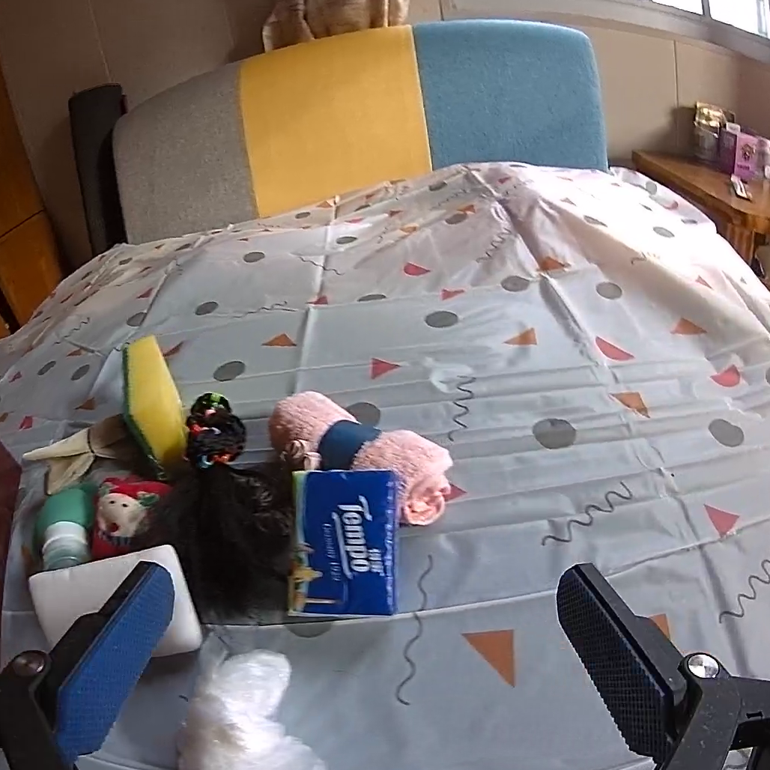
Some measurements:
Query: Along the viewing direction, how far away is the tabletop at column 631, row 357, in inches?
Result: 13.3 inches
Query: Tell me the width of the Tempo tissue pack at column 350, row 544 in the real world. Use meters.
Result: 0.049 meters
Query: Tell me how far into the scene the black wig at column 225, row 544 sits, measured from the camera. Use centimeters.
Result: 23.8 centimeters
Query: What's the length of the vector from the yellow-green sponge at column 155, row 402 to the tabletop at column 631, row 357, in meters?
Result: 0.368 meters
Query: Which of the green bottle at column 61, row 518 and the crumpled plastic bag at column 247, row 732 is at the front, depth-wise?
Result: The crumpled plastic bag
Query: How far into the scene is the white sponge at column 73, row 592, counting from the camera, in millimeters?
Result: 203 millimeters
